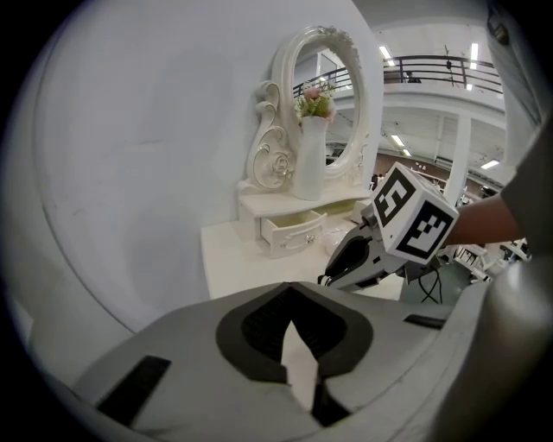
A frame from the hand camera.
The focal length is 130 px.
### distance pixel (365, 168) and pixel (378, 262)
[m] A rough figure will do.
0.79

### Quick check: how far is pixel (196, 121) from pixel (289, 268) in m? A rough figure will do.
0.42

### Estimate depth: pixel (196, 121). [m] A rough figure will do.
0.25

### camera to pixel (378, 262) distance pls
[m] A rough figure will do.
0.13

